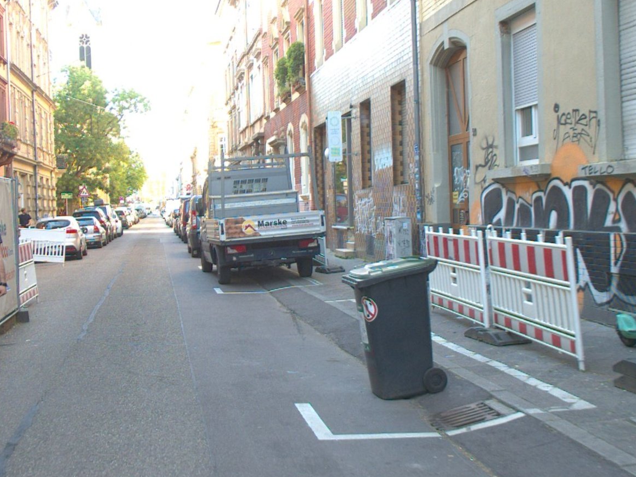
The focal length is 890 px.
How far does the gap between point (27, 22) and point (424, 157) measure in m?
37.3

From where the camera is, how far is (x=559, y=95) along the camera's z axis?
36.5 feet

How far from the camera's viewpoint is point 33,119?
49787 mm

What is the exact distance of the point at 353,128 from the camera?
22.6 m

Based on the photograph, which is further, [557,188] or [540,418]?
[557,188]

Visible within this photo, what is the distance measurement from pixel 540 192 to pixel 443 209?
4394 mm

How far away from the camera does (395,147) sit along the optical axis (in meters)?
18.9

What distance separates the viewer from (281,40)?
34434mm

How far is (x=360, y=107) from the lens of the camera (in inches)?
856

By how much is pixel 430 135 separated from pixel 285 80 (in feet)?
56.7

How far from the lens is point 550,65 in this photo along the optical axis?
11364mm

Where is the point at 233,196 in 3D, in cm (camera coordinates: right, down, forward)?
(-182, -87, 1890)

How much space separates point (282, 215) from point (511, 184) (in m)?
5.52

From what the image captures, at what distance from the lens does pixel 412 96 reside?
57.0 feet

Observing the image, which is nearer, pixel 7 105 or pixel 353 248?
pixel 353 248

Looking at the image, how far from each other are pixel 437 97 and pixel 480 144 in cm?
257

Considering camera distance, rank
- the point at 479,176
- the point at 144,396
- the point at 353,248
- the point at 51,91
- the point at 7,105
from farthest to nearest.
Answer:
the point at 51,91, the point at 7,105, the point at 353,248, the point at 479,176, the point at 144,396

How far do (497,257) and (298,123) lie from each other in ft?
74.0

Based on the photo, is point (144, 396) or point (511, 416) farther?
point (144, 396)

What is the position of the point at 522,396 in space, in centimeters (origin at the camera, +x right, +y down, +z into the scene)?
(151, 111, 670)

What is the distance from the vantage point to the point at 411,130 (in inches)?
691

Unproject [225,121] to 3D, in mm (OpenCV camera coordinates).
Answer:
(-6603, -8045, 63078)

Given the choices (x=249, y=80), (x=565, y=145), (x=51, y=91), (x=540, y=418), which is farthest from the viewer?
(x=51, y=91)
